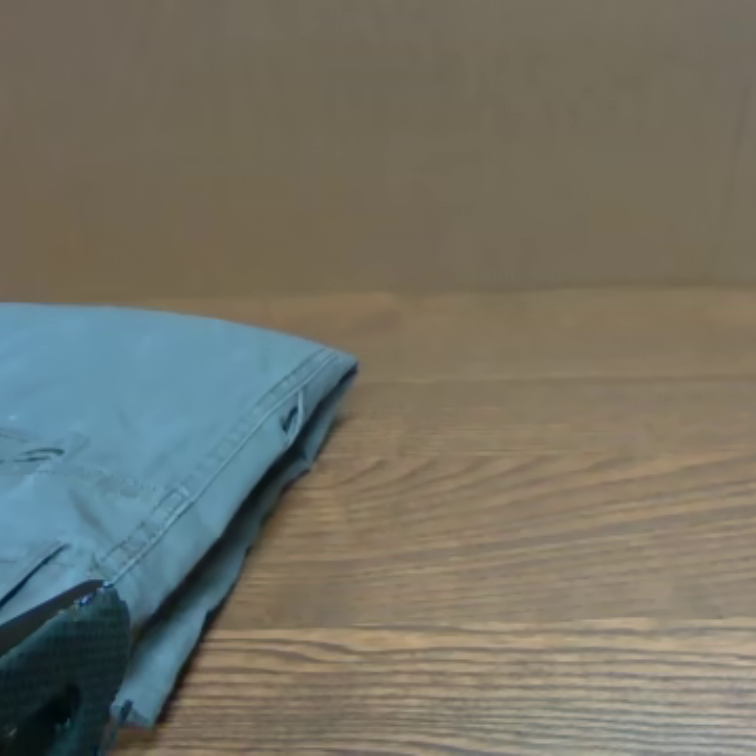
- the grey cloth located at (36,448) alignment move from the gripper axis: Left 19.2 cm / down 9.2 cm
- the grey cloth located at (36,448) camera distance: 31.0 cm
